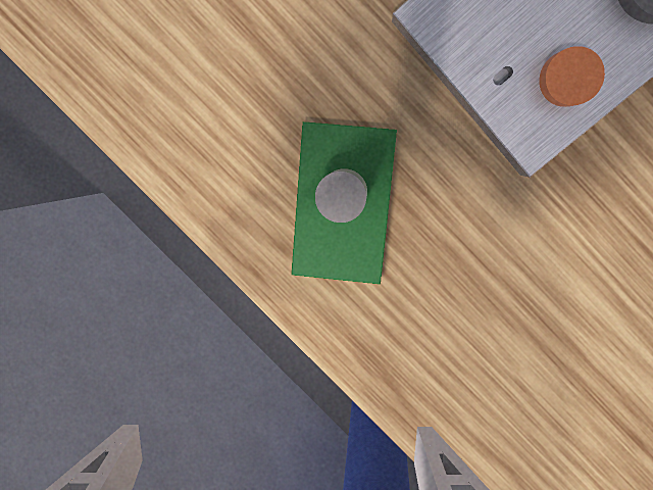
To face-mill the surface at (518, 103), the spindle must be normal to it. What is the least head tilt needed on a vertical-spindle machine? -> 0 degrees.
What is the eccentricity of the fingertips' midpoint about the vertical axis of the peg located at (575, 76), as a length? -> 152mm.
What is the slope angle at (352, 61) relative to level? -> 0 degrees.
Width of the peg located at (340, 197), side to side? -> 21mm.
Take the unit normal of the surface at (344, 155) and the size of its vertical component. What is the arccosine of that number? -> 0 degrees.
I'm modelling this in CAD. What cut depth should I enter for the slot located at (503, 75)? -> 8mm.
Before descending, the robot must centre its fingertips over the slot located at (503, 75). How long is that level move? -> 138mm.
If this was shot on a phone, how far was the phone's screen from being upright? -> 78 degrees.
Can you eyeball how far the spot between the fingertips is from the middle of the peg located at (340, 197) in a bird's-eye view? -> 67mm.
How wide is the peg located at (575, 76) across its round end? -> 22mm.
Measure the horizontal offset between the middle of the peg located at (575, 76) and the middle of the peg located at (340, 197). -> 101mm.
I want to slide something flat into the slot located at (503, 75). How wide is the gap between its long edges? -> 5mm.
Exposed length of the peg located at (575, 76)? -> 9mm.
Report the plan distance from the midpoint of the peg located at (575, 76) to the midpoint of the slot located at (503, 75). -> 25mm.
